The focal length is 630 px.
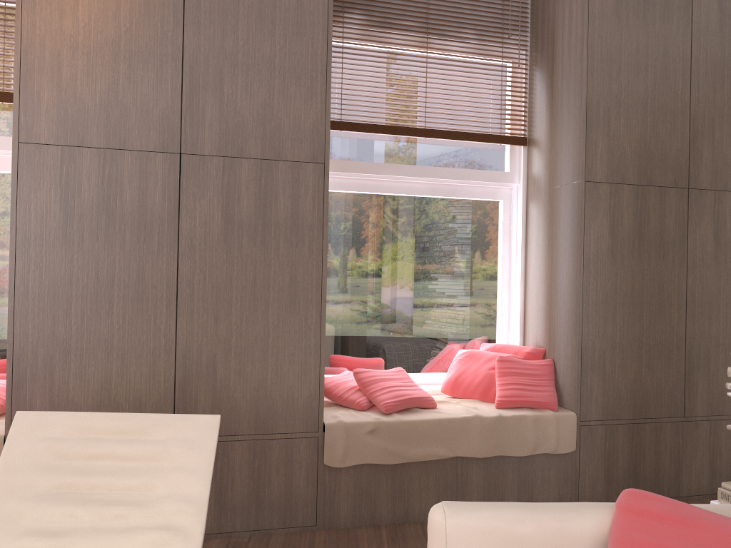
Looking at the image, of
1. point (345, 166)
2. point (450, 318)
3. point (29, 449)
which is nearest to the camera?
point (29, 449)

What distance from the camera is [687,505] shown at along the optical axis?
1288 mm

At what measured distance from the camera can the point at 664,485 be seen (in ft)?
11.8

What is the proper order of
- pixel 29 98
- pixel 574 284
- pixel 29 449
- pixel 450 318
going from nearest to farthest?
pixel 29 449 < pixel 29 98 < pixel 574 284 < pixel 450 318

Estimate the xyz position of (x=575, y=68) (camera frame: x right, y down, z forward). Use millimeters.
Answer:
(1178, -1150, 3547)

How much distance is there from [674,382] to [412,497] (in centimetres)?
167

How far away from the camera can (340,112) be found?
12.3 feet

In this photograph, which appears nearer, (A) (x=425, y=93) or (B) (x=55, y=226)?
(B) (x=55, y=226)

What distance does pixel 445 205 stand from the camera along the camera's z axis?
13.2 ft

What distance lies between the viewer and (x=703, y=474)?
367cm

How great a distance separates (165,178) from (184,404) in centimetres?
105

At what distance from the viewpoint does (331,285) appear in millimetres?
3849

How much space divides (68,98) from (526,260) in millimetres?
2731

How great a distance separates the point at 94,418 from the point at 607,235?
2735 millimetres

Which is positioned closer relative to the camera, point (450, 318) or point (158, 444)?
point (158, 444)

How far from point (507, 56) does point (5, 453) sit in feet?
11.5

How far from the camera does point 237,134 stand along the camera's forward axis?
3000mm

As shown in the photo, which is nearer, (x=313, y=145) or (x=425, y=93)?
(x=313, y=145)

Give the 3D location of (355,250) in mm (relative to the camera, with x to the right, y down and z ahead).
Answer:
(-64, -147, 3888)

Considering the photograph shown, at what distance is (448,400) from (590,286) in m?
1.03

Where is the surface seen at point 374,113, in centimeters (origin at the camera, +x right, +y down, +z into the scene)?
(5, -98, 386)

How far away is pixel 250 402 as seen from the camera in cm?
302

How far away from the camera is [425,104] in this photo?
394 centimetres
